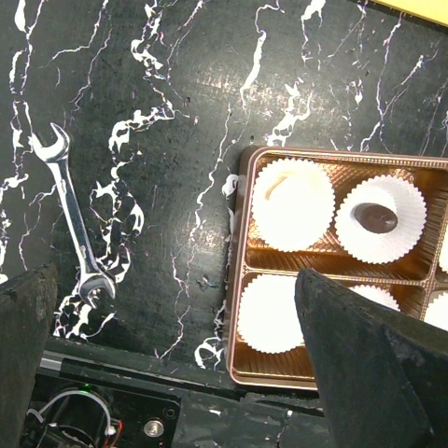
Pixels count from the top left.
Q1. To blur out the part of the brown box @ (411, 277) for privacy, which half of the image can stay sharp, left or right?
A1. left

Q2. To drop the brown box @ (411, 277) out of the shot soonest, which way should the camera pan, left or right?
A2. left

